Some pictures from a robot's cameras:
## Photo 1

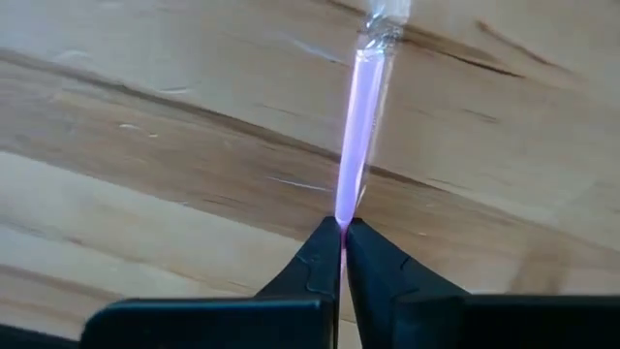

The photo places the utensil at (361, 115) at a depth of 8.5 centimetres.
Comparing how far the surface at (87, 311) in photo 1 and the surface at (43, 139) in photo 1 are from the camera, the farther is the surface at (87, 311) in photo 1.
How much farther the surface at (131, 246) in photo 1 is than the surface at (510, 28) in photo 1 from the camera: 7.0 centimetres.
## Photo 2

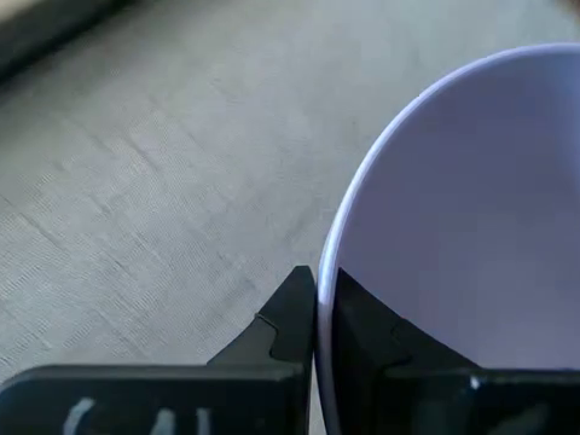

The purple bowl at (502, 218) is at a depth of 13.6 centimetres.
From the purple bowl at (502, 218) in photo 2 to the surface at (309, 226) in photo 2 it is 8.5 centimetres.
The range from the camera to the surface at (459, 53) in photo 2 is 24.5 centimetres.
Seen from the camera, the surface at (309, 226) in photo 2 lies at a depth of 19.2 centimetres.
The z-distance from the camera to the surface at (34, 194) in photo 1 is 12.2 centimetres.
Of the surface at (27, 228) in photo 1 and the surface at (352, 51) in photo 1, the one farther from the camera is the surface at (27, 228) in photo 1.
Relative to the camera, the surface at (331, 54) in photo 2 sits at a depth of 21.7 centimetres.
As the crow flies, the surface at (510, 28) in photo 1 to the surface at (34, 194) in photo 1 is 16.8 centimetres.
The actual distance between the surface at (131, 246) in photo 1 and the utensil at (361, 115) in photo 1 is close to 11.9 centimetres.
